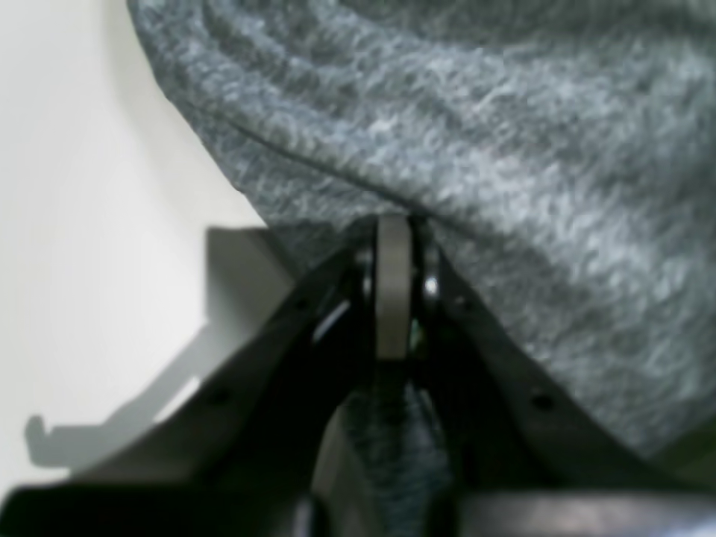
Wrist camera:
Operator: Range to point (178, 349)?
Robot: 0.132 m
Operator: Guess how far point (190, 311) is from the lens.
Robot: 0.133 m
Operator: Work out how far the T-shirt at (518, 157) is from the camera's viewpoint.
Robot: 0.127 m
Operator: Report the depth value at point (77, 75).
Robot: 0.144 m
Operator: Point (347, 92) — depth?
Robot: 0.128 m
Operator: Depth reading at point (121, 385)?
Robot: 0.129 m
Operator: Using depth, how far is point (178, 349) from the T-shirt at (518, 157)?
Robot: 0.124 m
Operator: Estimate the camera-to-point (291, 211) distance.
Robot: 0.126 m
